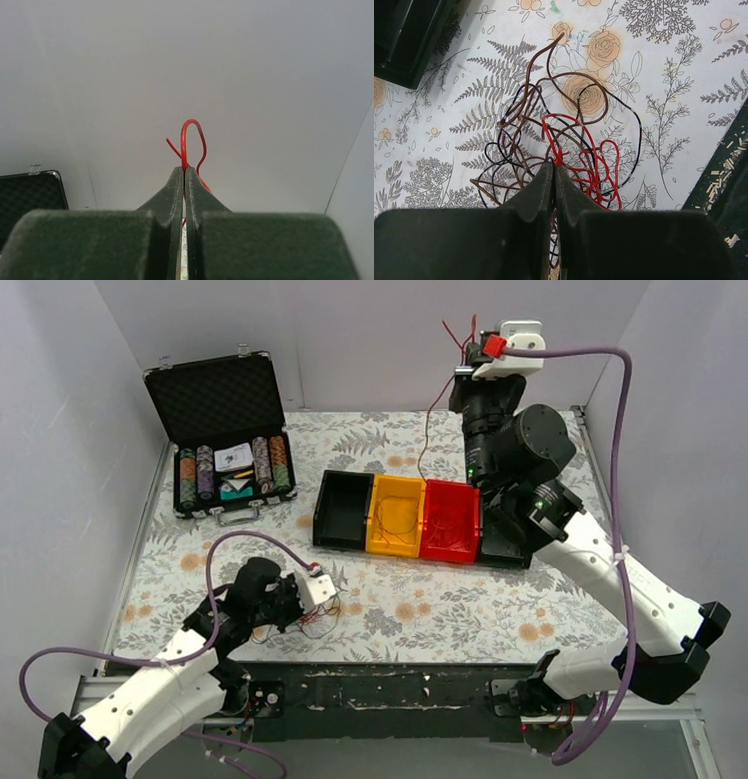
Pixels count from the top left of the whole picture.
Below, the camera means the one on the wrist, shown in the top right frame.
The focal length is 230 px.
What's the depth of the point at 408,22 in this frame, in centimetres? 18.4 centimetres.
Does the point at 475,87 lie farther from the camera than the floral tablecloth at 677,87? Yes.
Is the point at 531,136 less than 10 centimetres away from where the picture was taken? No.
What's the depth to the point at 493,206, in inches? 9.0 inches.
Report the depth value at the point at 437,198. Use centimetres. 24.4 centimetres.
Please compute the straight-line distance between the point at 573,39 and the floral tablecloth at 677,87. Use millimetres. 95 millimetres.
